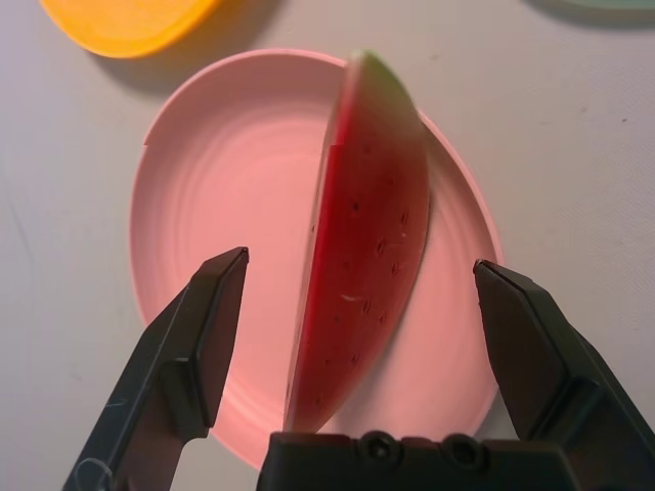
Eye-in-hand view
please estimate depth for the pink plate at <235, 184>
Round it. Write numbers in words. Twenty-one centimetres.
How far away does the spot at <432, 31> sit from the point where this was shot? Round it. Write numbers in words. Fifteen centimetres.
What's the as-the-crow-flies distance from the spot at <230, 303> to the pink plate at <235, 184>? Round it. Write numbers in words. Eleven centimetres.
What's the distance from my viewpoint to the spot at <254, 83>? Round it. Write numbers in words. Seventeen centimetres.
distance from camera to the spot at <425, 354>? Round it. Write numbers in words. Seventeen centimetres.
